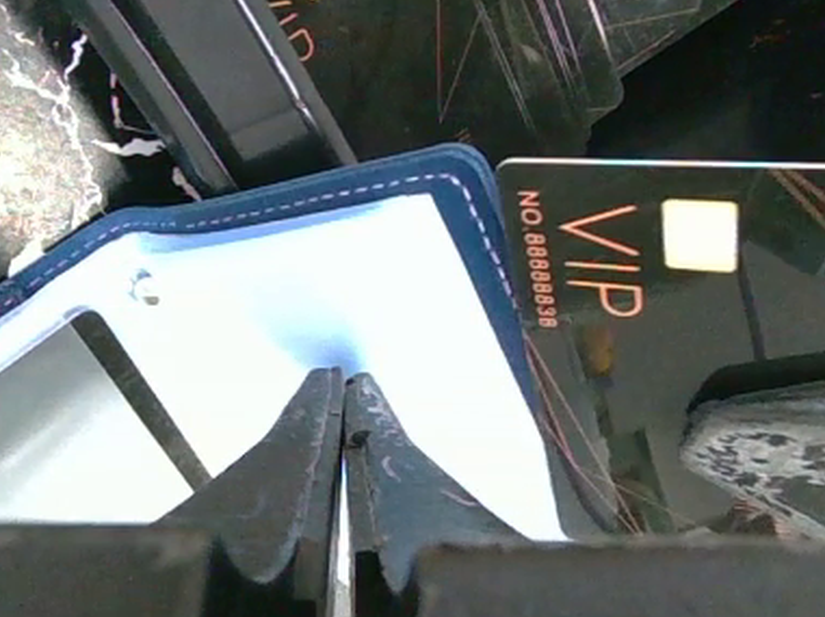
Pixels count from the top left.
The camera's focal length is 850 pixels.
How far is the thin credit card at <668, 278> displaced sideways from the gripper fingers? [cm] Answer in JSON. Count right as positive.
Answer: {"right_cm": 4.5}
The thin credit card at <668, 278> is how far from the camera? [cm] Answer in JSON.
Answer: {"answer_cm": 11.3}
